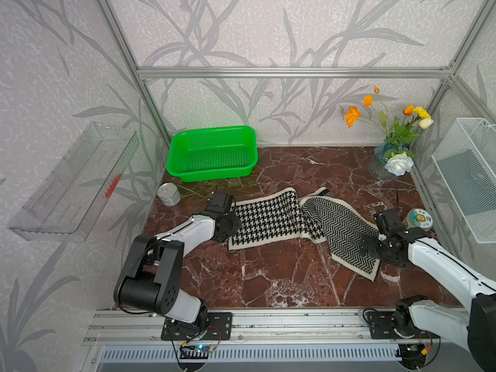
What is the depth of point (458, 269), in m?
0.50
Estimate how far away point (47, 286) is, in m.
0.62
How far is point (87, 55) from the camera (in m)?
0.75
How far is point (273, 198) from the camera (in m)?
1.03
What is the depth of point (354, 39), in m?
0.90
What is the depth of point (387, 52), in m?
0.93
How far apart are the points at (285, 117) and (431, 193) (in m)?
0.73
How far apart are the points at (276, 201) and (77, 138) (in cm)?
67.2
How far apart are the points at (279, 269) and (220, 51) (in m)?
0.80
